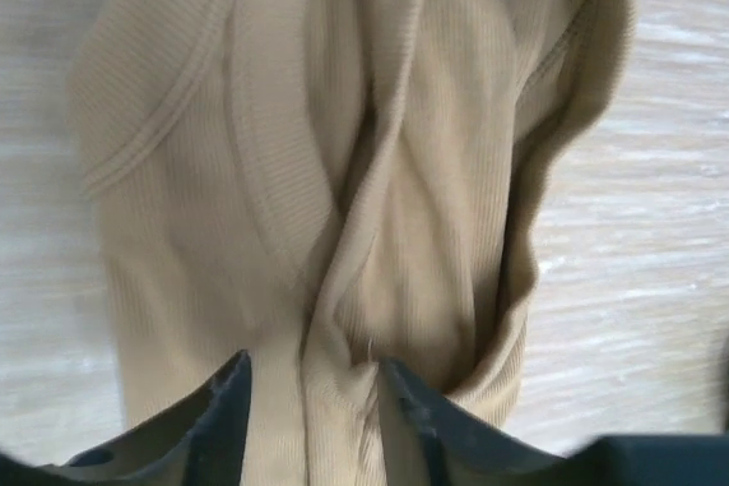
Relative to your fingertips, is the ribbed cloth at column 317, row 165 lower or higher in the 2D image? higher
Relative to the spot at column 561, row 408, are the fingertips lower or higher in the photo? higher
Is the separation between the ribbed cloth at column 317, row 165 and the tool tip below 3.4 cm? nope
